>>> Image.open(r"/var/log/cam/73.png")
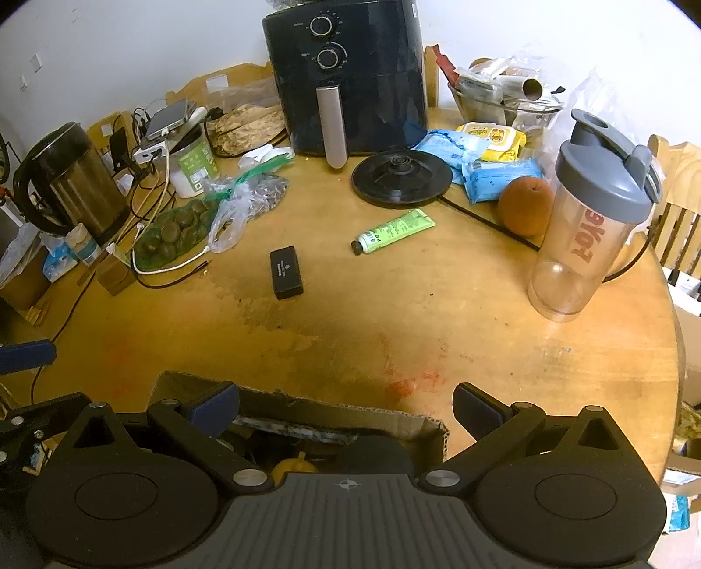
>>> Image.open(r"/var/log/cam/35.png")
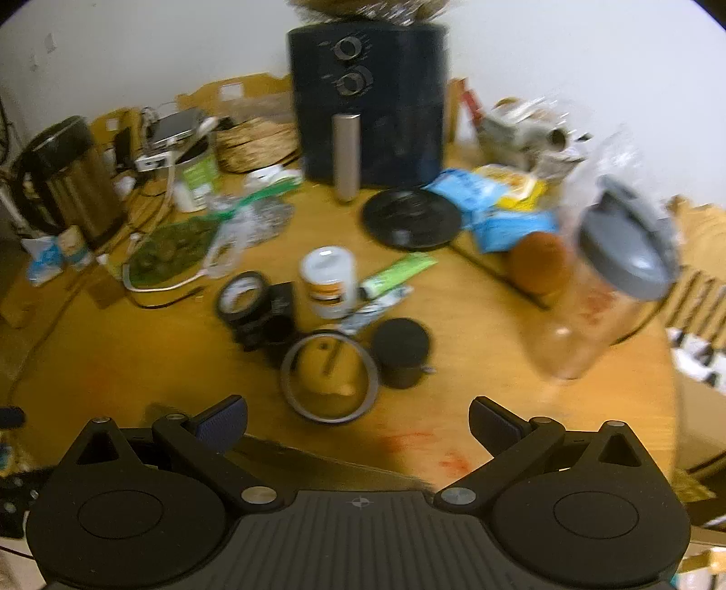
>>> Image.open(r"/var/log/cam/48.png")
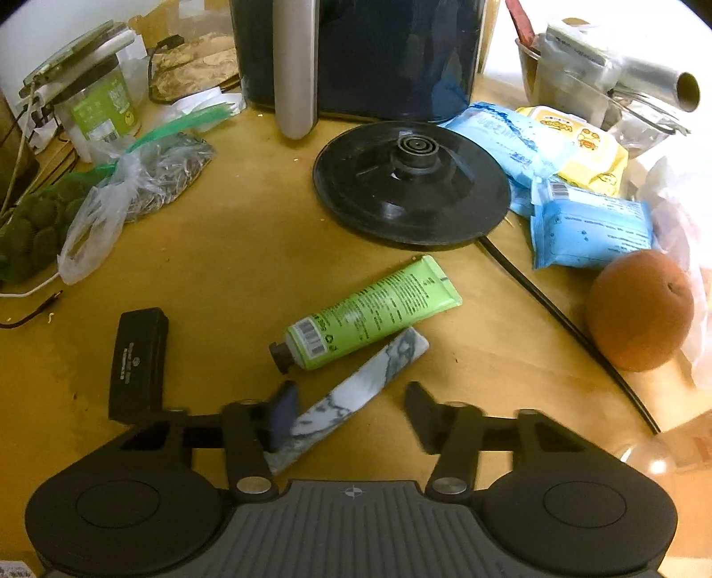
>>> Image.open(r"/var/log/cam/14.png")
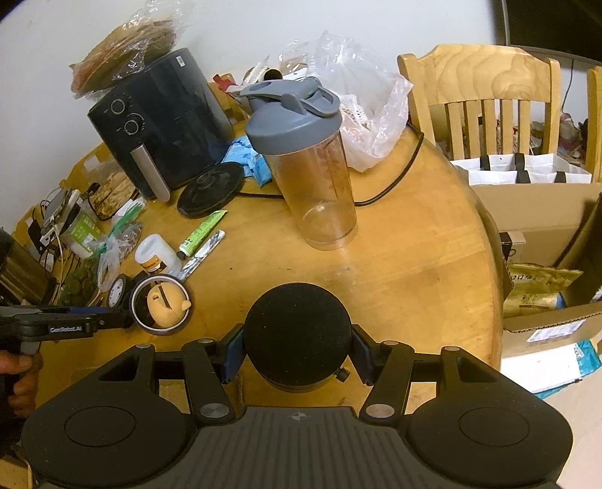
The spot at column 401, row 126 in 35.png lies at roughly 45.2 cm from the camera.
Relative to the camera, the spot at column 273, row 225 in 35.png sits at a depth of 48.3 cm.
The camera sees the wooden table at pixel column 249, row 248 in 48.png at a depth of 21.9 cm.
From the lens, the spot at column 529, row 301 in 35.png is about 38.8 cm away.
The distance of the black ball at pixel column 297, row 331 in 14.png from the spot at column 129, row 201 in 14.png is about 72.7 cm.
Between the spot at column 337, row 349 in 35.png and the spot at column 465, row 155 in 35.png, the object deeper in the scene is the spot at column 465, row 155 in 35.png.
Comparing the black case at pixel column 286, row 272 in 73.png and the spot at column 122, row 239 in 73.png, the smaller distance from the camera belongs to the black case at pixel column 286, row 272 in 73.png.
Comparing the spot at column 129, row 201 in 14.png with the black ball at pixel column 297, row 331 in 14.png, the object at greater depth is the spot at column 129, row 201 in 14.png.
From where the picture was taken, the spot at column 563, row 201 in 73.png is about 21.7 cm away.
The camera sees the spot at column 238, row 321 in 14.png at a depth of 33.3 cm.
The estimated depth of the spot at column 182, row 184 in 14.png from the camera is 58.7 cm.
